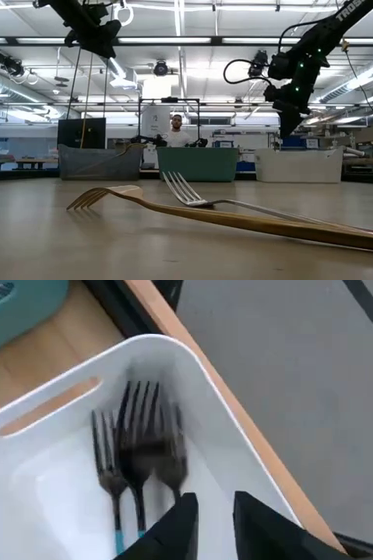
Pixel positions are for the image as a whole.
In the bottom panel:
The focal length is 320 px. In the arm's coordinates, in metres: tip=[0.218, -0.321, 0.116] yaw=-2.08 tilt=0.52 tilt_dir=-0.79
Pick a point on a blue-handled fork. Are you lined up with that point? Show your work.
Blue-handled fork: at (139, 467)
Where the gripper would land: (178, 499)
Offset right in the image ≈ -0.027 m
Offset up in the image ≈ 0.020 m
Image right, in the arm's axes = (cos(yaw), sin(yaw)) = (cos(-2.08), sin(-2.08)) = (-0.487, -0.873)
Image up, in the arm's axes = (-sin(yaw), cos(yaw)) = (0.873, -0.487)
Move = offset right × image right + offset up × image up = -0.027 × (-0.487, -0.873) + 0.020 × (0.873, -0.487) = (0.031, 0.014) m
New position = tip + move = (0.218, -0.321) + (0.031, 0.014) = (0.249, -0.307) m
Length of the move = √(0.031² + 0.014²) = 0.034 m
Lined up (within 0.02 m)? 0.034 ≥ 0.02, so no
